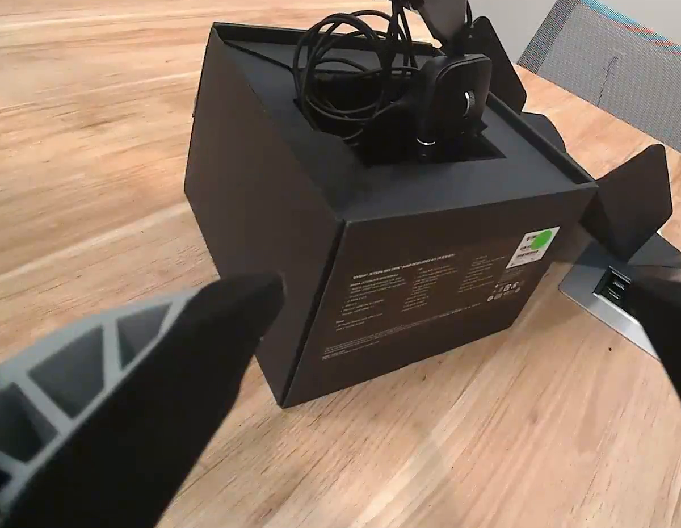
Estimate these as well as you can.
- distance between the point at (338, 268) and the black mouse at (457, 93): 12.4cm.
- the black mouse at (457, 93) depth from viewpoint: 31.3cm.
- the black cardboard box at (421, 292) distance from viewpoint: 36.1cm.
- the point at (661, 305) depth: 9.4cm.
